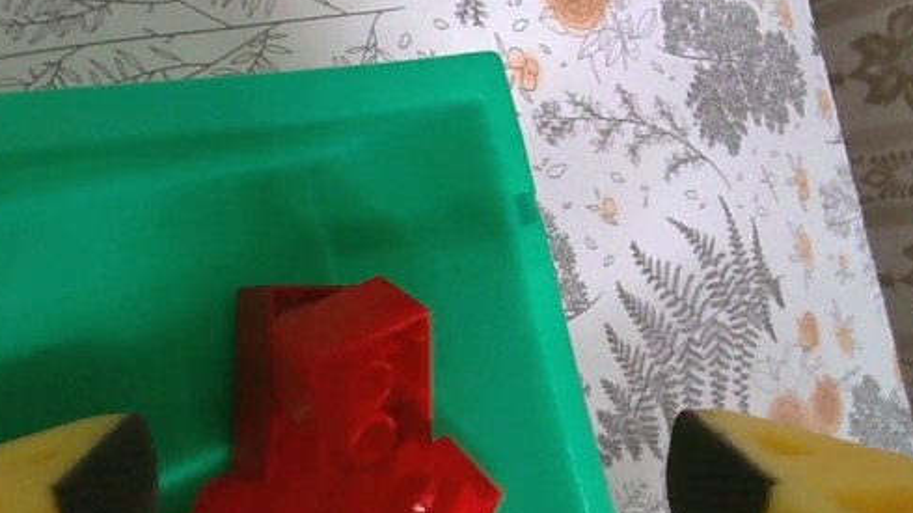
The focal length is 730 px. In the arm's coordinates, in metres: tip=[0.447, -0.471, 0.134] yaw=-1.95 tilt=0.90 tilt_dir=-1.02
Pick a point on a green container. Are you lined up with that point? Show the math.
Green container: pixel (56, 245)
Spot straight below the gripper: (150, 402)
Gap right in the image ~ -0.024 m
Gap up in the image ~ 0.037 m
Image right, in the arm's axes = (cos(yaw), sin(yaw)) = (cos(-1.95), sin(-1.95)) = (-0.370, -0.929)
Image up, in the arm's axes = (-sin(yaw), cos(yaw)) = (0.929, -0.370)
Move = gap right * image right + gap up * image up = -0.024 * (-0.370, -0.929) + 0.037 * (0.929, -0.370) = (0.043, 0.009) m
Target = tip + move = (0.447, -0.471) + (0.043, 0.009) = (0.490, -0.462) m
Length of the move = sqrt(0.043**2 + 0.009**2) = 0.044 m
Lined up (within 0.02 m)? 0.044 >= 0.02, so no
